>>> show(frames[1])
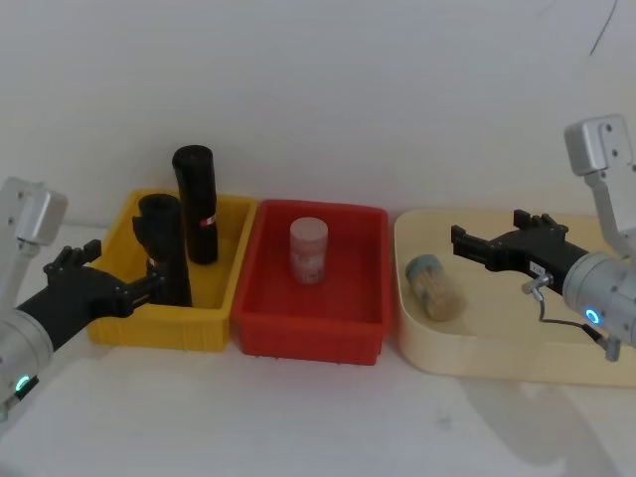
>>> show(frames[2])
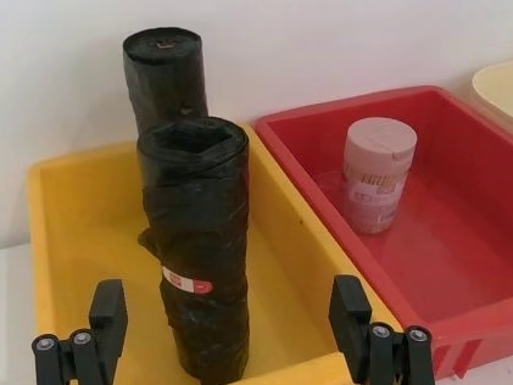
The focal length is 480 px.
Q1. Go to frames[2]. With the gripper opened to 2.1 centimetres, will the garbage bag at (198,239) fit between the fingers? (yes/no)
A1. No.

